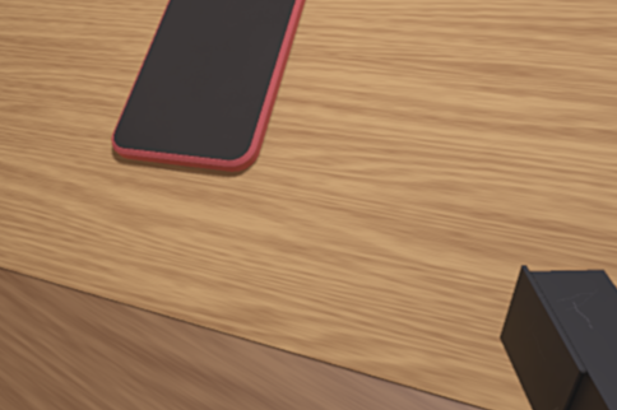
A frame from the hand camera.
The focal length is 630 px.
How much further along its pointing direction must the tool tip go to reach the level of the phone? -> I'd say 20.4 cm.
Please report the distance between the fingertips and the point at column 587, row 251. -> It's 15.5 cm.
Is the point at column 117, row 302 on the left or right of the gripper as seen in the photo? -> Looks like left.
Figure out whether the point at column 69, row 126 lies left or right of the hand. -> For the point at column 69, row 126, it's left.
What is the depth gap between the gripper fingertips and the point at column 69, row 126, along the approach direction only? -> 19.7 cm from the fingertips.
Looking at the image, how far left or right of the fingertips is the phone? -> From here, 0.7 cm left.
